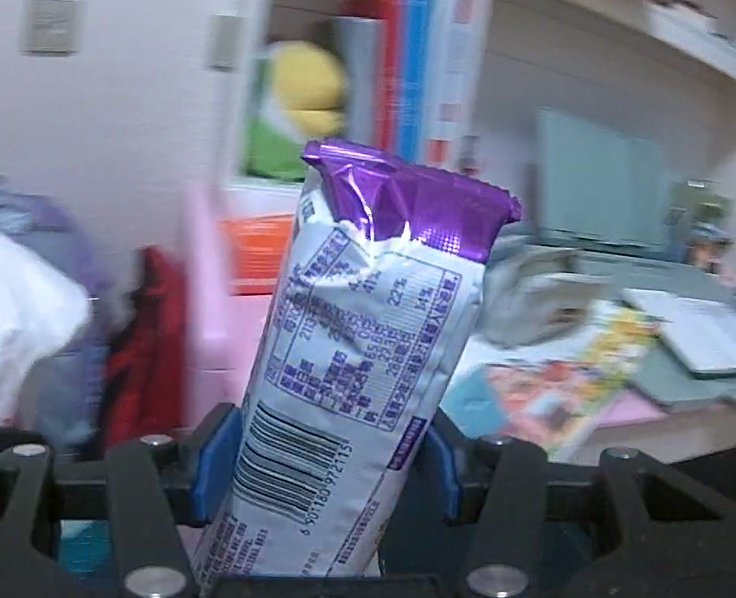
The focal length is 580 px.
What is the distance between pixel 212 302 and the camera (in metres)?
0.458

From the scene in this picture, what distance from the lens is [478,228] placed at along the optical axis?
0.355ft

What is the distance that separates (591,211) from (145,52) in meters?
0.741

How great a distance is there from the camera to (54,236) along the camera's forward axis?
0.724 m

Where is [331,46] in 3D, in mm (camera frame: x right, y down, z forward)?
(-45, -327, 701)

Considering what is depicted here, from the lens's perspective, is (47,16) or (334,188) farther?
(47,16)

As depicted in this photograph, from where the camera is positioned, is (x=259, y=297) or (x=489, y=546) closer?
(x=489, y=546)

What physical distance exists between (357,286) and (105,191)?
0.826m

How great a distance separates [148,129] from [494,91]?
55.6 cm

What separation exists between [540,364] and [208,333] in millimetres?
297

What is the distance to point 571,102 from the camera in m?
0.954

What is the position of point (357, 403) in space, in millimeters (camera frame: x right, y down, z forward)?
(-2, 20, 111)

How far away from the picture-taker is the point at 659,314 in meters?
0.654

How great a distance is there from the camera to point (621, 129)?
1.013 m

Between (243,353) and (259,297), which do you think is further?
(259,297)

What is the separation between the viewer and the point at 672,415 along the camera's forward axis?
55.0cm

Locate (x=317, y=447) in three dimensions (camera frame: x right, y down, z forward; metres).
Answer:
(-0.010, 0.030, 0.114)

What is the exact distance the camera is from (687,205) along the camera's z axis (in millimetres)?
1058

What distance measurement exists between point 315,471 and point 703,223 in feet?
3.960

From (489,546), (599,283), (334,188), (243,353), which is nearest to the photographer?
(489,546)

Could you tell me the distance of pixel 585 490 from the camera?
87 mm

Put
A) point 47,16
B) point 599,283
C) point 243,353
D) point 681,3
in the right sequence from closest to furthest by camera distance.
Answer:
point 243,353, point 599,283, point 47,16, point 681,3

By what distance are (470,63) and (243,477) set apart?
2.282ft
